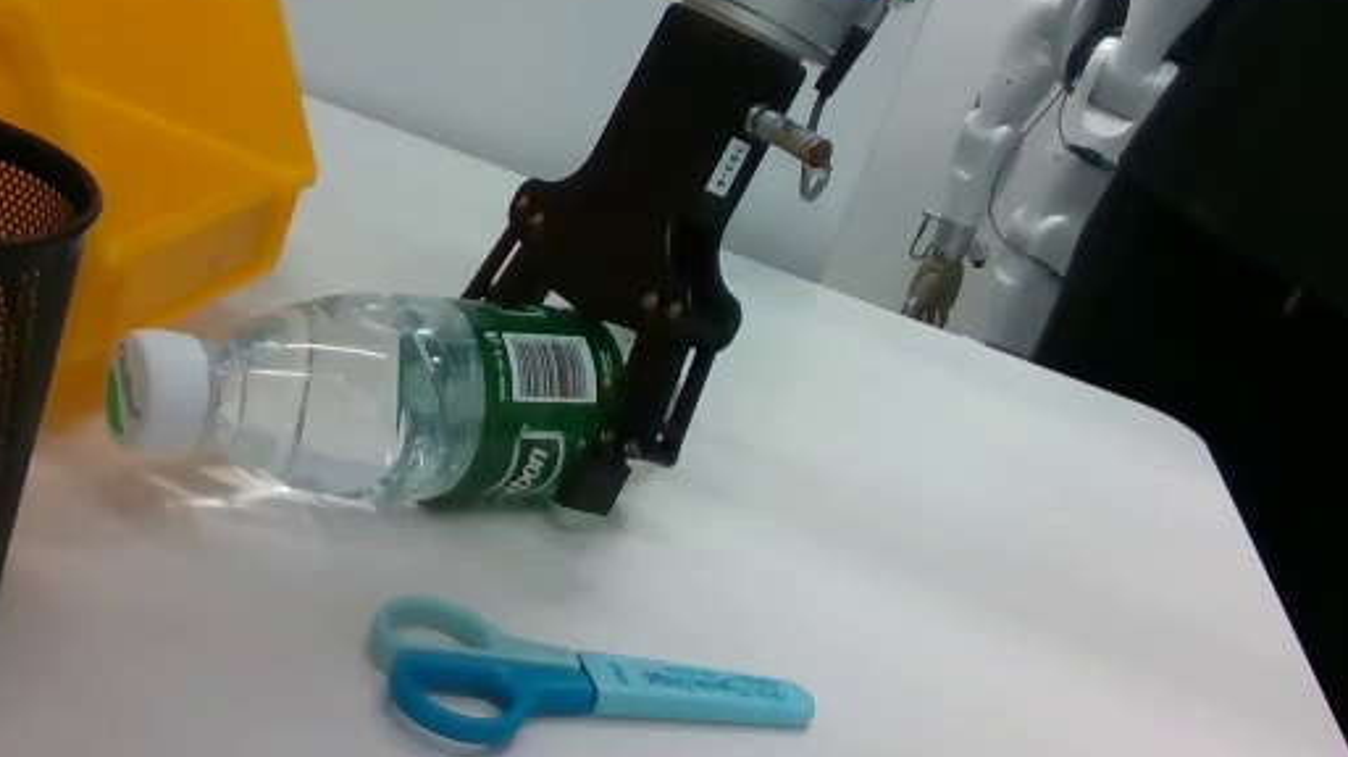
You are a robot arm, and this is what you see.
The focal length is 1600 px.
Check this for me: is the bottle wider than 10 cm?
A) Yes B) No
B) No
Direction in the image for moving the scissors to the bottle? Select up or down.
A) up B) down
A) up
